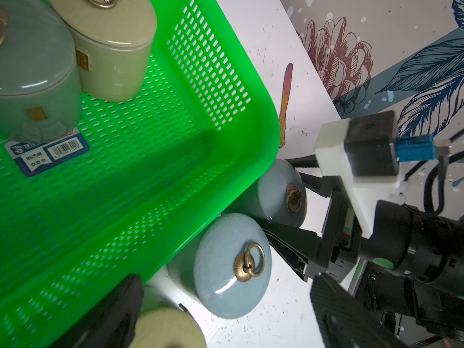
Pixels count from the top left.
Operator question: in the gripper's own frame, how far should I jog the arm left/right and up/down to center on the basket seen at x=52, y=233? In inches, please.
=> 6.2 in to the left, 1.5 in down
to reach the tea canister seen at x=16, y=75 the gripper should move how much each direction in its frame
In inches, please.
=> 5.1 in to the left, 3.3 in up, 2.7 in forward
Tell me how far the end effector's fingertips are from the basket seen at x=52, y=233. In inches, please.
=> 6.9 in
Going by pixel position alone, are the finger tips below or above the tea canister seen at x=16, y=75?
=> below
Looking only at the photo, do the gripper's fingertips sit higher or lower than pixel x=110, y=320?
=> higher
